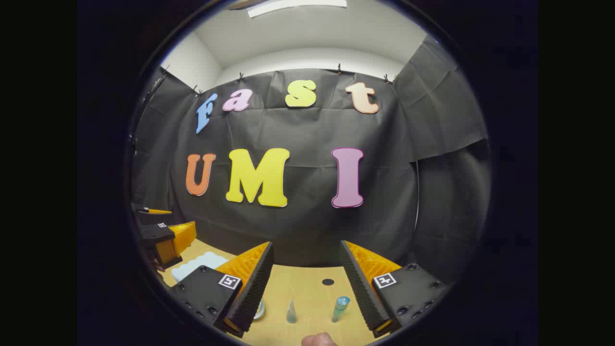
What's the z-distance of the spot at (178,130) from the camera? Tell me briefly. Close to 54.7 cm.
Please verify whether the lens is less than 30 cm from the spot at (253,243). no
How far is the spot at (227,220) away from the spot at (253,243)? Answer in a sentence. It comes to 16.4 cm.
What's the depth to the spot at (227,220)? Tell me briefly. Depth: 64.2 cm.
